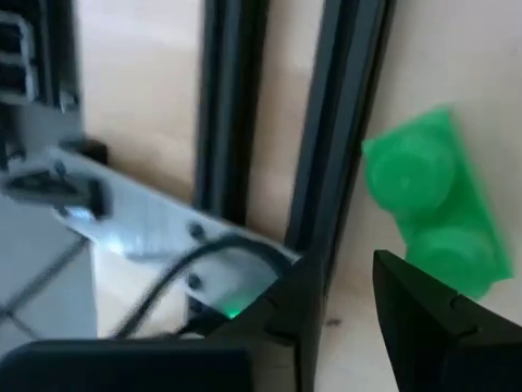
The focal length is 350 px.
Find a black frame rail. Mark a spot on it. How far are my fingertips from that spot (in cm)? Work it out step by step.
Where the fingertips would meet: at (344, 261), depth ~ 11.0 cm
Black frame rail: at (230, 113), depth ~ 15.9 cm
Ahead = object depth - fingertip depth = 15.9 - 11.0 = 4.9 cm
Right of the fingertips ~ -4.7 cm
Down from the fingertips ~ -5.8 cm
Total distance = sqrt(ahead**2 + right**2 + down**2) = sqrt(4.9**2 + (-4.7)**2 + (-5.8)**2) = 8.9 cm
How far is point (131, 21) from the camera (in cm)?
18.2
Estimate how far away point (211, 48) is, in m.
0.15
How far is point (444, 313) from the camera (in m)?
0.07
